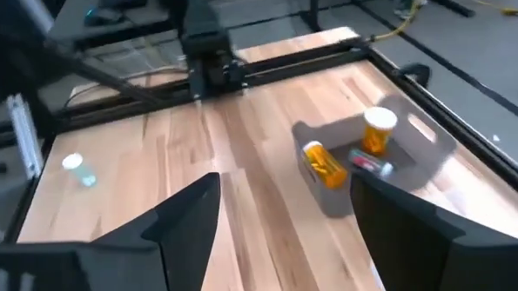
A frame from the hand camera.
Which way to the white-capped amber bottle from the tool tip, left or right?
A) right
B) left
A) right
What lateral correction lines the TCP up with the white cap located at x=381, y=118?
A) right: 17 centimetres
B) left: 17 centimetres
A) right: 17 centimetres
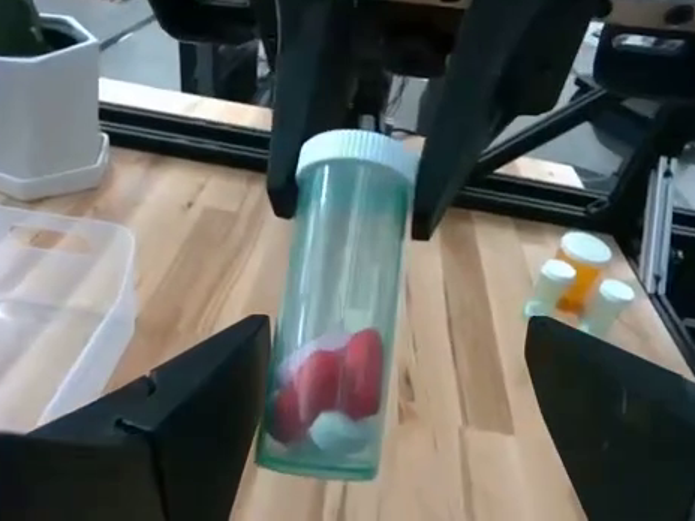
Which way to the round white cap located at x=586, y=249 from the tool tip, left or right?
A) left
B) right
B) right
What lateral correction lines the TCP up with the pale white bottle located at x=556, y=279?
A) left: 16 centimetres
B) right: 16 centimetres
B) right: 16 centimetres
